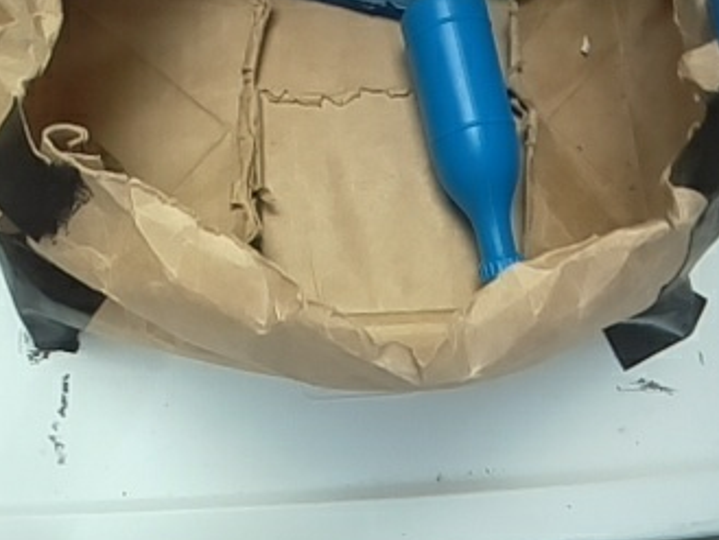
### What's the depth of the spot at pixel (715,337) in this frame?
around 303 millimetres

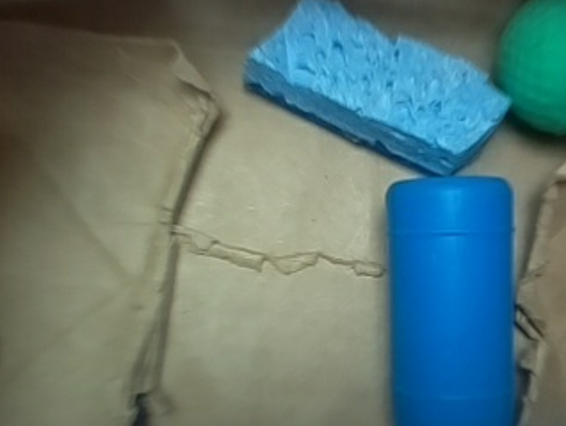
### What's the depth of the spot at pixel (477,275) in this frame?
around 143 millimetres

